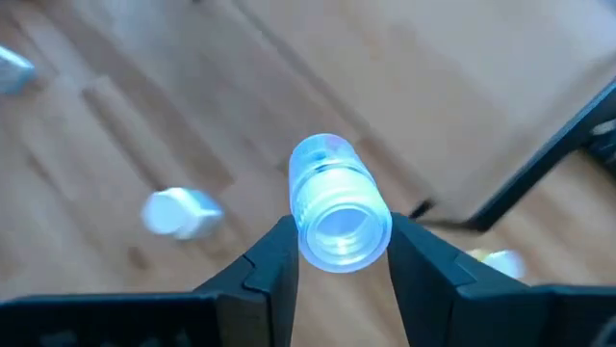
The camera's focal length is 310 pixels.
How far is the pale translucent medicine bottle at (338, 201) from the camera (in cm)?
10.1
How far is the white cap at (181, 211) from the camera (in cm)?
32.3
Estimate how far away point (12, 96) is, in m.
0.409
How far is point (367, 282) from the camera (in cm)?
35.6
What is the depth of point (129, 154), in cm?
39.1
